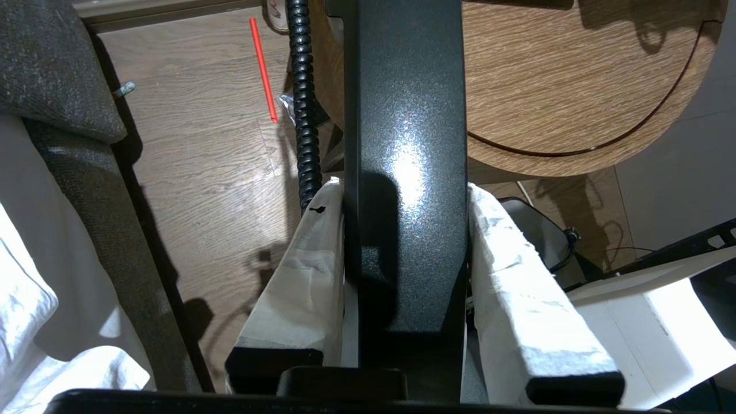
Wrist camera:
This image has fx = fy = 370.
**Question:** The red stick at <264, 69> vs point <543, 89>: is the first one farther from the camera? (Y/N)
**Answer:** Y

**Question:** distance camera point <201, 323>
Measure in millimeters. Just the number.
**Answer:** 785

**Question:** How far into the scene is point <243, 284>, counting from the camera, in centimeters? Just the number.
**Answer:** 80.4

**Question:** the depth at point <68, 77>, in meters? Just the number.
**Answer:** 0.482

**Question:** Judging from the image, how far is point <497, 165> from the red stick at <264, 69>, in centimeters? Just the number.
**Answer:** 68.7

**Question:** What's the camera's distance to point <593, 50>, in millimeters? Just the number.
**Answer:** 312

